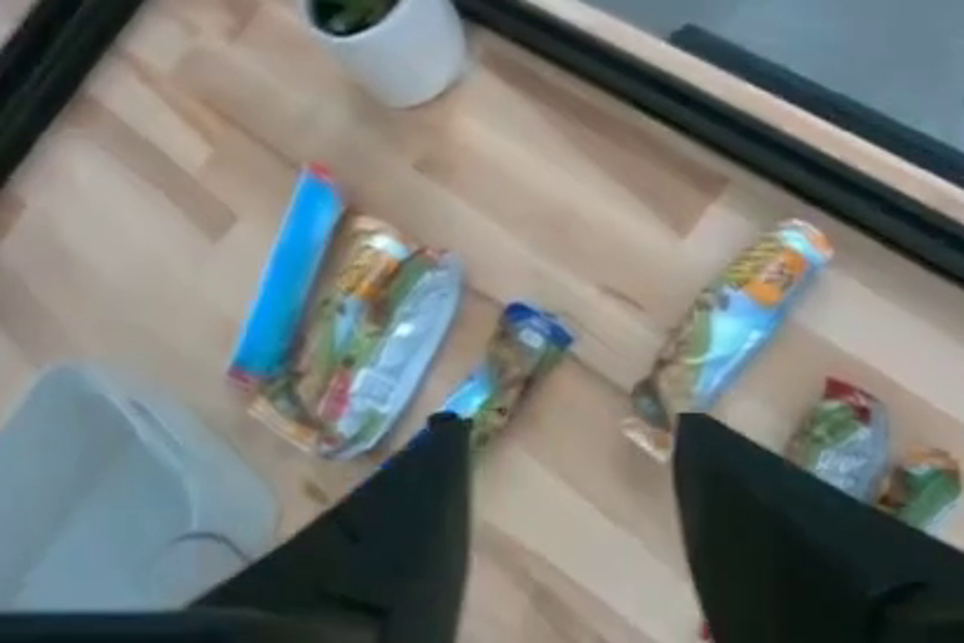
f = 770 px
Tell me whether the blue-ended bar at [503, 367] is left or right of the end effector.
left
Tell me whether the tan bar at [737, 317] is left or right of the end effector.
right
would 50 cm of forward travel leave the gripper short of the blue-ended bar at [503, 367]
no
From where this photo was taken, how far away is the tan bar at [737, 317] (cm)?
35.9 cm
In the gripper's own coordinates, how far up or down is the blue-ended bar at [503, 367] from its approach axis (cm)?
down: 10.1 cm
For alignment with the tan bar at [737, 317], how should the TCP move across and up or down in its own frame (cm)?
right: 9.3 cm, down: 6.8 cm
